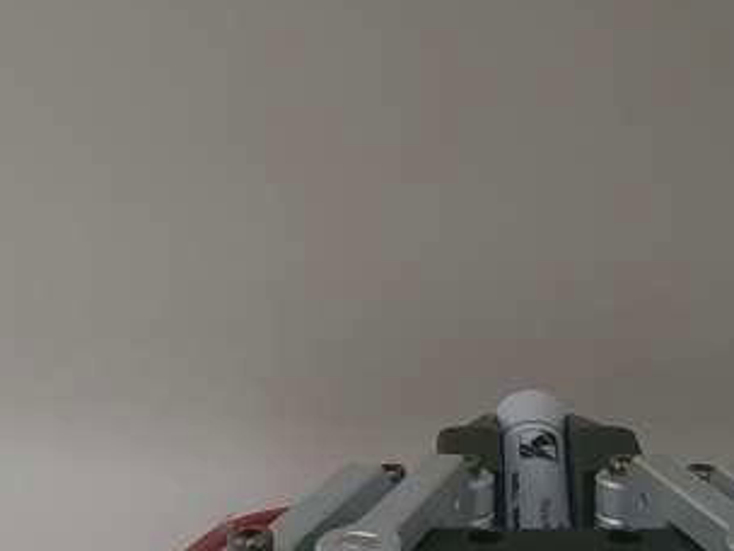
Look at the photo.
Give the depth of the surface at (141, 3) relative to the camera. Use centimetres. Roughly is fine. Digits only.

36

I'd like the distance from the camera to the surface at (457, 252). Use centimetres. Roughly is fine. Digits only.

35

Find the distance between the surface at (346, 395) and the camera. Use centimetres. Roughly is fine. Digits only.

37

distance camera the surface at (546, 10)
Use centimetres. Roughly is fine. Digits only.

32

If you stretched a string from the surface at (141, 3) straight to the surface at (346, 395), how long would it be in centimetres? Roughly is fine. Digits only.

17

